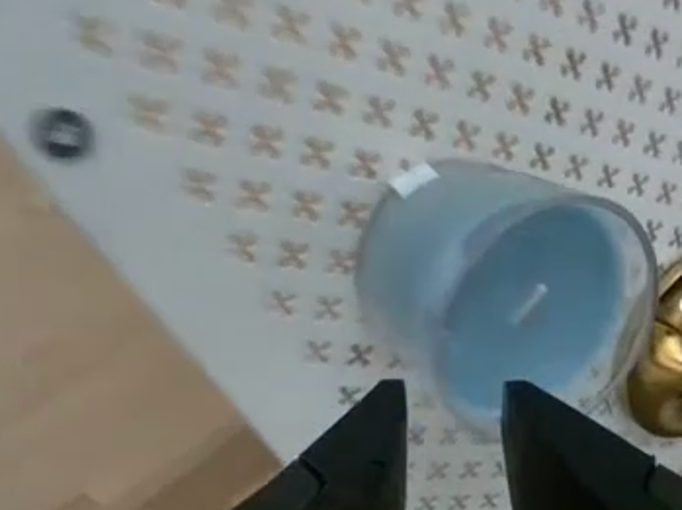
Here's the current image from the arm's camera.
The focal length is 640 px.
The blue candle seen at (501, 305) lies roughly 0.026 meters from the fingertips.
